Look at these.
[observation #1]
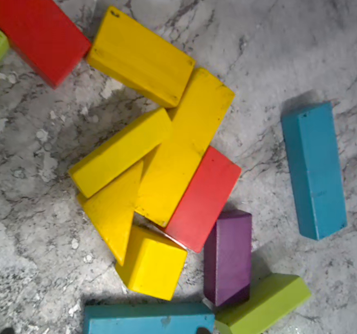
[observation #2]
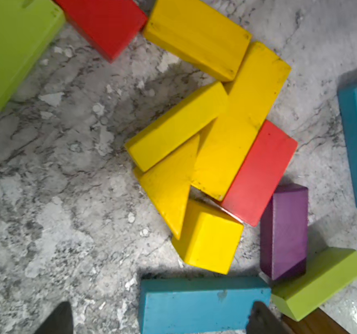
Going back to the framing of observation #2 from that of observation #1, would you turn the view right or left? Left.
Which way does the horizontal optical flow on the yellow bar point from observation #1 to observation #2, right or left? Right.
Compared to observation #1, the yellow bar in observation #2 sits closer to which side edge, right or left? Right.
